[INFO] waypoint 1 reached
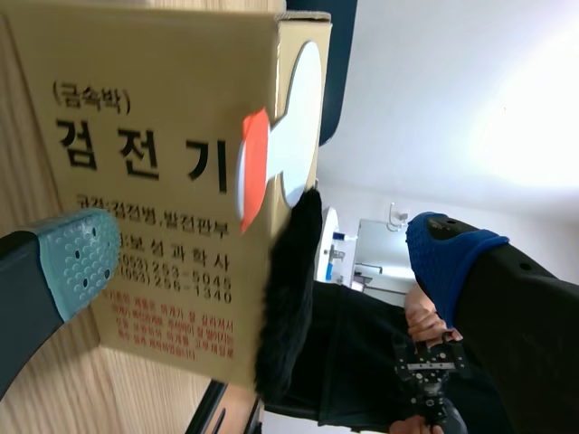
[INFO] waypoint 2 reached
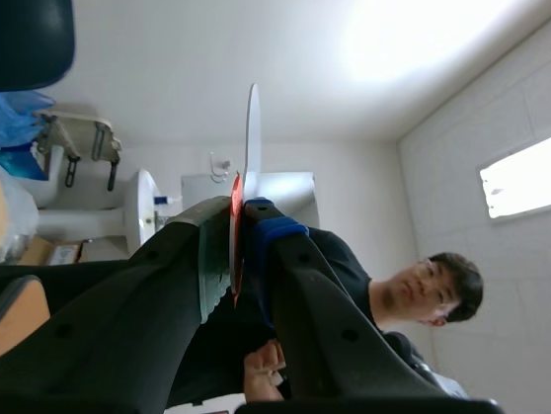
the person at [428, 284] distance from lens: 90.4 cm
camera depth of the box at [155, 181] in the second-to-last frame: 14.2 cm
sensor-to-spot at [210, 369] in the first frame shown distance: 18.9 cm
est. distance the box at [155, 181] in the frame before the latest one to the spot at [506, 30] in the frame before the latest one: 139.5 cm
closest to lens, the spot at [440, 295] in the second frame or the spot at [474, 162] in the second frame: the spot at [440, 295] in the second frame
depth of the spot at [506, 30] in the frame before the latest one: 115.4 cm
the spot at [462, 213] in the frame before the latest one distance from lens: 251.6 cm
